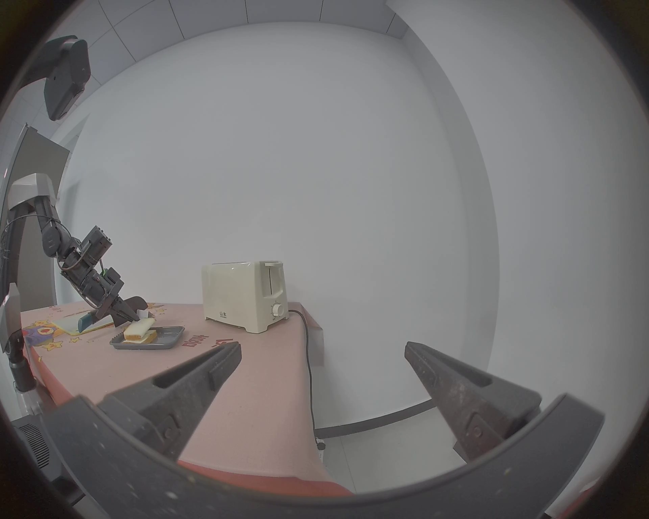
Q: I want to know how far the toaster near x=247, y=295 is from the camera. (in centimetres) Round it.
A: 37
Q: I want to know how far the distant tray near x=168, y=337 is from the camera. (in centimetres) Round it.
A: 27
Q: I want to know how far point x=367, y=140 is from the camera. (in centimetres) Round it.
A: 72
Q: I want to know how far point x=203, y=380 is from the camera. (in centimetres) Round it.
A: 6
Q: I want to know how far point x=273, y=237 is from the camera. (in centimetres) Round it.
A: 66
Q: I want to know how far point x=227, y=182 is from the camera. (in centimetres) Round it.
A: 64
